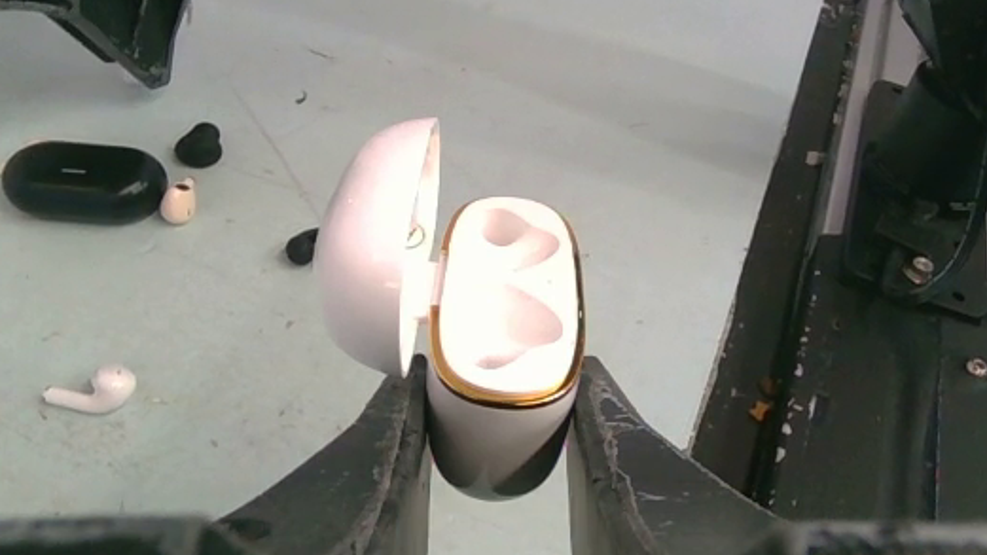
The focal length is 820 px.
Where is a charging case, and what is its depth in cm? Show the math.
Position in the image: (491, 286)
Endpoints: (353, 160), (564, 423)
Size in pixels = √((564 - 353)² + (423 - 160)²) = 337 px
Actual size ≈ 4.9 cm
Distance = focal length × actual size / size in pixels = 820 × 4.9 / 337 = 11.9 cm
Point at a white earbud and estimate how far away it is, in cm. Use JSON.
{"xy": [112, 377], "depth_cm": 29.8}
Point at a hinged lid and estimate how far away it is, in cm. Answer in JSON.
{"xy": [374, 239], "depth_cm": 10.8}
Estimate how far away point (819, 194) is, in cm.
45.9
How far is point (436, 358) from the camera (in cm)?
11.4
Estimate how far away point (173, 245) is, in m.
0.36
